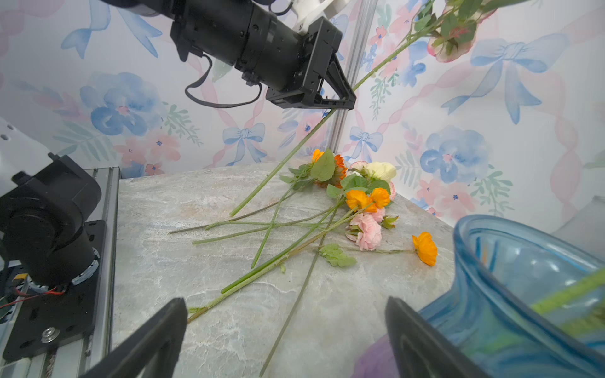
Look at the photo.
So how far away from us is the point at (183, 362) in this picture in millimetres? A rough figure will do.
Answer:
about 238 mm
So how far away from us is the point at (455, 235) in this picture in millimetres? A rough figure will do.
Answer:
about 131 mm
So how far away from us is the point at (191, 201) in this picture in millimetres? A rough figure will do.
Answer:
about 472 mm
